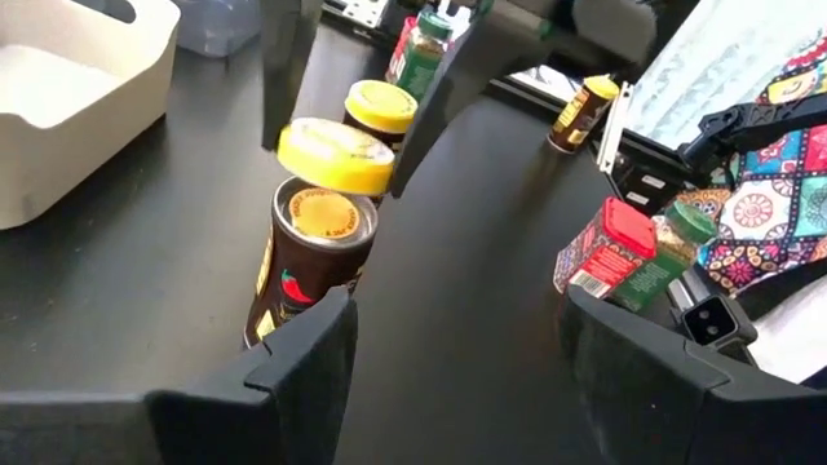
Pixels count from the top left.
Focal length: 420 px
Is the green-lidded jar at (x=685, y=226)'s pixel column index in the image higher than the yellow-lidded jar at (x=331, y=154)'s?
yes

If a divider is placed between the green-lidded jar at (x=685, y=226) and the yellow-lidded jar at (x=331, y=154), on which side of it in the image does the green-lidded jar at (x=685, y=226) end up, right or left?
right

Under the rule 'ignore the green-lidded jar at (x=685, y=226) unless it is the farther of it and the yellow-lidded jar at (x=331, y=154) from the lens', is the green-lidded jar at (x=685, y=226) ignored?
no

